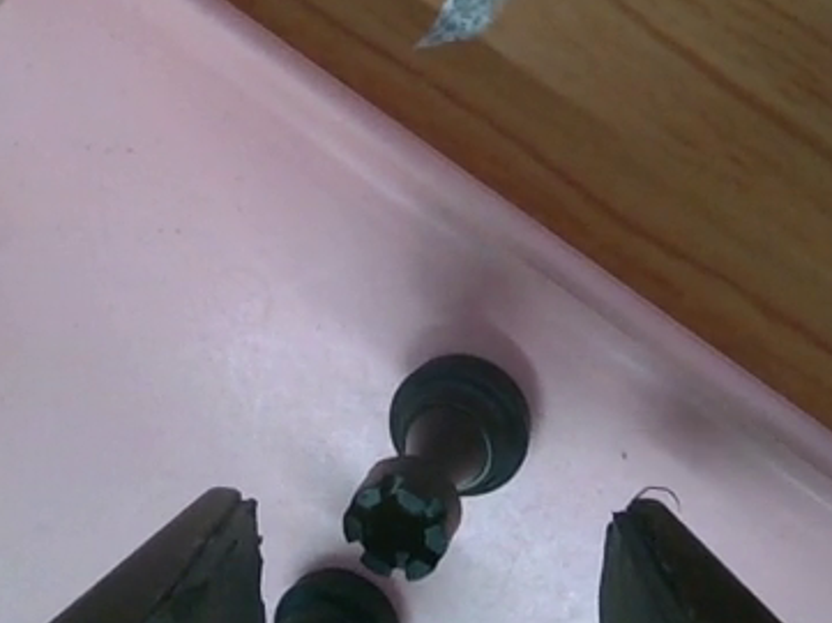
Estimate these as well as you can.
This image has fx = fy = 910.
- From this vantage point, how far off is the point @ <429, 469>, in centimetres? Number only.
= 9.3
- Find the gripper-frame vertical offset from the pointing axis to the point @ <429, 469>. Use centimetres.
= 0.9 up
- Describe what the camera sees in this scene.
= A dark chess rook stands on a pale pink surface, seen from above, with part of another dark round object at the bottom edge. Two dark gripper fingers reach in from the lower left and lower right. A brown wood-grain surface fills the upper right, with a small greyish patch on it near the top.
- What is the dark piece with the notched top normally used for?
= Playing chess
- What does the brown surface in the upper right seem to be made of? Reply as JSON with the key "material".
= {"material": "wood"}
